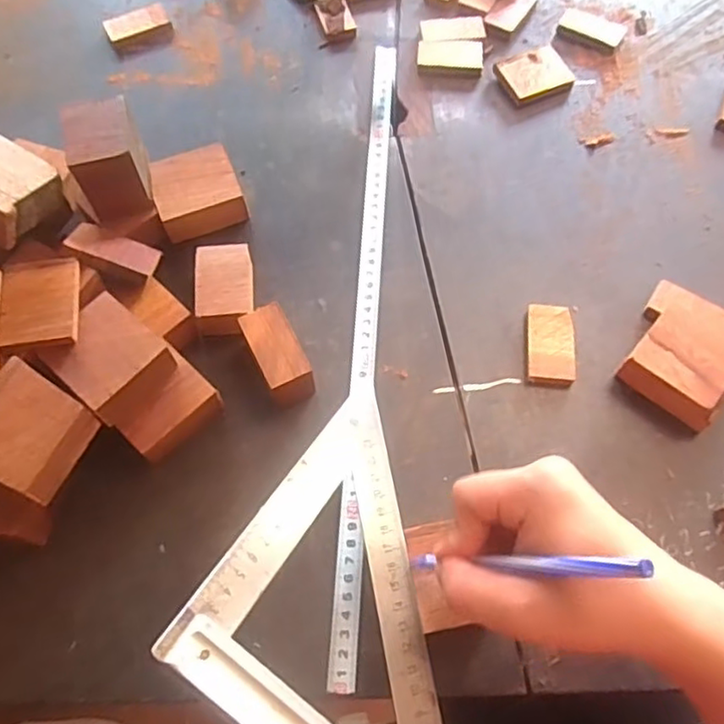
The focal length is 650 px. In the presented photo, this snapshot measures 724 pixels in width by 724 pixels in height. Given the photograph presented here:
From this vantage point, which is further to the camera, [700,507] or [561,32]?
[561,32]

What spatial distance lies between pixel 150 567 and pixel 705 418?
1.143 feet

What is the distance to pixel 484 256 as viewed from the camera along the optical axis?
47.2cm

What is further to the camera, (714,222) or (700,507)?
(714,222)

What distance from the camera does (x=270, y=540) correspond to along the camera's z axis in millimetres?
323

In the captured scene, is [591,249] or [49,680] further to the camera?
[591,249]

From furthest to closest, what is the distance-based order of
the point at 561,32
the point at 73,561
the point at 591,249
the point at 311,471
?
1. the point at 561,32
2. the point at 591,249
3. the point at 73,561
4. the point at 311,471

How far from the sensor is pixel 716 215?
0.49 m

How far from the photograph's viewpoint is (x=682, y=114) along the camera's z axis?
534mm

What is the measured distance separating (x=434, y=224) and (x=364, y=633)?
0.29 m

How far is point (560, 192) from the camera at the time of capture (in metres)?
0.50

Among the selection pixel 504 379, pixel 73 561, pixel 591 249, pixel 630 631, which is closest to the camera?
pixel 630 631

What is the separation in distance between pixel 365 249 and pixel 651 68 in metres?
0.31

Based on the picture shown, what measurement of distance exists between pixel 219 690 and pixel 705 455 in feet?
1.04

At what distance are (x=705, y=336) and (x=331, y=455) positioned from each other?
254 mm

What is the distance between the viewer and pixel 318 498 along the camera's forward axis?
0.35 metres

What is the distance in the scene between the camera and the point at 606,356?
44.0 cm

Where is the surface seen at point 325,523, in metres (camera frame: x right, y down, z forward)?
(-0.022, 0.097, 0.390)

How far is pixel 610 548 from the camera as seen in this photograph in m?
0.28

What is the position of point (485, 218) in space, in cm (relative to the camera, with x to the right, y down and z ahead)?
(9.3, -10.8, 48.8)

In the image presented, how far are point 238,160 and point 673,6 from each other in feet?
1.37

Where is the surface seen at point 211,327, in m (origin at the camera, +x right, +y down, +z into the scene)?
(-0.100, -0.023, 0.428)

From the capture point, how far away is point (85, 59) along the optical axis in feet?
1.85
